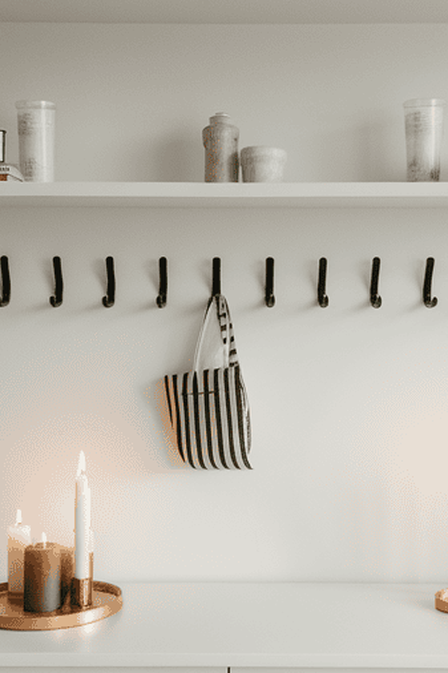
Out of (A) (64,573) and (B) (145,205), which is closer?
(A) (64,573)

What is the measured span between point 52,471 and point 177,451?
0.27 metres

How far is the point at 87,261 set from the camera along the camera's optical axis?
2043 mm

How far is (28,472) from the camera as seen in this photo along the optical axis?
202cm

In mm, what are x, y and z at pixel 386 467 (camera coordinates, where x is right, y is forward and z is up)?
(341, 2021, -278)

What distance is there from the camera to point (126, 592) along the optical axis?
191 cm

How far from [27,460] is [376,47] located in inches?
44.5

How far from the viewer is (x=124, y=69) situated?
2049mm

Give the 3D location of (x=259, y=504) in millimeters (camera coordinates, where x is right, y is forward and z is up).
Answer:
(75, 2019, -356)

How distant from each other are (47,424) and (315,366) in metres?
0.58

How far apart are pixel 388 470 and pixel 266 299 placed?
44 centimetres

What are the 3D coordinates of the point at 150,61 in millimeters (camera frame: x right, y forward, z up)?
(-152, 2049, 568)

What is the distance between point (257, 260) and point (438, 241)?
0.38 metres

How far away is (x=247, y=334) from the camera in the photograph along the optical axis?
2035 millimetres

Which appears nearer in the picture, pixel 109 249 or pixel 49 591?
pixel 49 591

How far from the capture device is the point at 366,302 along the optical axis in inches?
80.1

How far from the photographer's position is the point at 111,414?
2030 millimetres

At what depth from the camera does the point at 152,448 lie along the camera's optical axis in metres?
2.03

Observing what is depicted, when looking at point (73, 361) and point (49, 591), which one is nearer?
point (49, 591)

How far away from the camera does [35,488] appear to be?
79.5 inches

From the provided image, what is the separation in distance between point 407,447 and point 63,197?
870 mm
